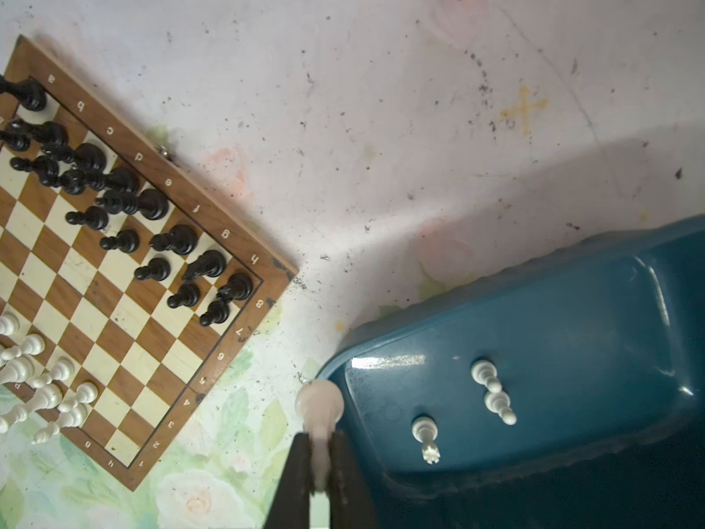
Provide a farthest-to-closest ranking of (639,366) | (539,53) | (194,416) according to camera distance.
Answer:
(194,416), (639,366), (539,53)

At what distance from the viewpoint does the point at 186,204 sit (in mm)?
194

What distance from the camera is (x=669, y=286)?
0.20 m

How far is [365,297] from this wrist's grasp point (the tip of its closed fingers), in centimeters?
13.0

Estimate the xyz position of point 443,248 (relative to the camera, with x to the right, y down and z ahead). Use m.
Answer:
(0.060, -0.009, 0.210)

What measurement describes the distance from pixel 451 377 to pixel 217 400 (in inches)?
7.30

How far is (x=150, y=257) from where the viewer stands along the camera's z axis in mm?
200

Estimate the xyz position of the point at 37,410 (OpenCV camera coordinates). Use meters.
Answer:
(-0.273, 0.117, 0.221)

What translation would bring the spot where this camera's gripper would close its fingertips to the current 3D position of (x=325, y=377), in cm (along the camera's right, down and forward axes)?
(-0.3, 0.1, 6.3)

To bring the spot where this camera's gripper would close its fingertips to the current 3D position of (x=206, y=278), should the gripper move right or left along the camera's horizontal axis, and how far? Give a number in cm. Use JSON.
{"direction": "left", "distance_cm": 9.4}

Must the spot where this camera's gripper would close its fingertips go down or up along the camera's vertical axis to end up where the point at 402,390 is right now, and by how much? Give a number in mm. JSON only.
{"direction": "down", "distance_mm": 33}

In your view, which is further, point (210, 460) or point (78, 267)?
point (210, 460)

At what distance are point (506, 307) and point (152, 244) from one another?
22.8 cm

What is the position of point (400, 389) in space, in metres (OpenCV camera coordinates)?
(0.034, 0.087, 0.221)

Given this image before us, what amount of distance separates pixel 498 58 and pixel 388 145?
0.248 feet

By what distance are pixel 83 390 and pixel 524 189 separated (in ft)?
1.15

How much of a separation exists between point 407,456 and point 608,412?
0.14m

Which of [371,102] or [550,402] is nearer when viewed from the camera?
[371,102]

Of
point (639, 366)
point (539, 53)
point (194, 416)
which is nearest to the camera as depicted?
point (539, 53)

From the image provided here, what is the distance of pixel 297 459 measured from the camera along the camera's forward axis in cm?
7.7

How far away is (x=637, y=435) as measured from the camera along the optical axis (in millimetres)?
219

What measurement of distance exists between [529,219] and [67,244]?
32.5cm

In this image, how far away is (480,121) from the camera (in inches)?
7.79

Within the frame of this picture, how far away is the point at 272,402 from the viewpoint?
0.755 feet

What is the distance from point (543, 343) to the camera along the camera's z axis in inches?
8.38

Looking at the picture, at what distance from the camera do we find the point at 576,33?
0.19m
